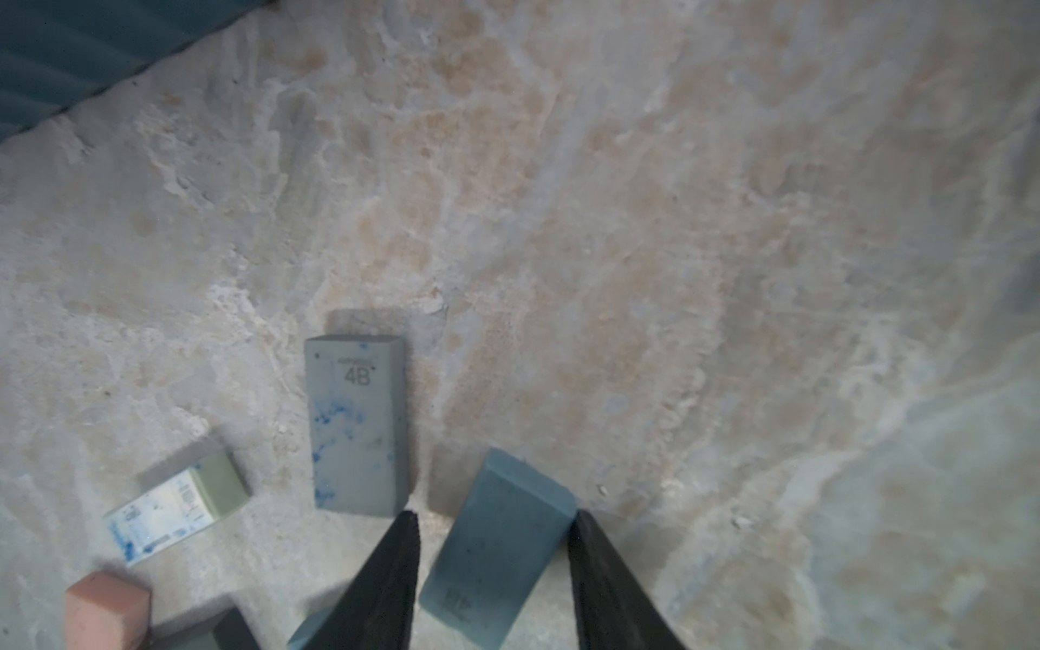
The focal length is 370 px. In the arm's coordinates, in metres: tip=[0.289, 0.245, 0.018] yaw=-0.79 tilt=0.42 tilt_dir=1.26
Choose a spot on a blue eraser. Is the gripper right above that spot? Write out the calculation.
Blue eraser: at (518, 511)
Spot straight below the gripper: (499, 533)
Error right in the image ≈ 0.004 m
Error up in the image ≈ 0.009 m
Image right, in the arm's axes = (cos(yaw), sin(yaw)) = (cos(-0.79), sin(-0.79)) = (0.704, -0.710)
Image up, in the arm's axes = (-sin(yaw), cos(yaw)) = (0.710, 0.704)
Move = error right * image right + error up * image up = 0.004 * (0.704, -0.710) + 0.009 * (0.710, 0.704) = (0.009, 0.003) m
Target = tip + move = (0.289, 0.245) + (0.009, 0.003) = (0.298, 0.248) m
Length of the move = sqrt(0.009^2 + 0.003^2) = 0.009 m
Lined up (within 0.02 m)? 0.009 < 0.02, so yes
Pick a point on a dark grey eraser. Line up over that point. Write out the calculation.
Dark grey eraser: at (355, 366)
Spot straight below the gripper: (499, 533)
Error right in the image ≈ -0.037 m
Error up in the image ≈ 0.041 m
Image right, in the arm's axes = (cos(yaw), sin(yaw)) = (cos(-0.79), sin(-0.79)) = (0.704, -0.710)
Image up, in the arm's axes = (-sin(yaw), cos(yaw)) = (0.710, 0.704)
Move = error right * image right + error up * image up = -0.037 * (0.704, -0.710) + 0.041 * (0.710, 0.704) = (0.003, 0.055) m
Target = tip + move = (0.289, 0.245) + (0.003, 0.055) = (0.292, 0.300) m
Length of the move = sqrt(0.003^2 + 0.055^2) = 0.055 m
Already lined up (within 0.02 m)? 0.055 >= 0.02, so no
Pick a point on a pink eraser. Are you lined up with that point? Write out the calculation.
Pink eraser: at (106, 605)
Spot straight below the gripper: (499, 533)
Error right in the image ≈ -0.133 m
Error up in the image ≈ -0.040 m
Image right, in the arm's axes = (cos(yaw), sin(yaw)) = (cos(-0.79), sin(-0.79)) = (0.704, -0.710)
Image up, in the arm's axes = (-sin(yaw), cos(yaw)) = (0.710, 0.704)
Move = error right * image right + error up * image up = -0.133 * (0.704, -0.710) + (-0.040) * (0.710, 0.704) = (-0.122, 0.066) m
Target = tip + move = (0.289, 0.245) + (-0.122, 0.066) = (0.167, 0.311) m
Length of the move = sqrt((-0.122)^2 + 0.066^2) = 0.139 m
Lined up (within 0.02 m)? 0.139 >= 0.02, so no
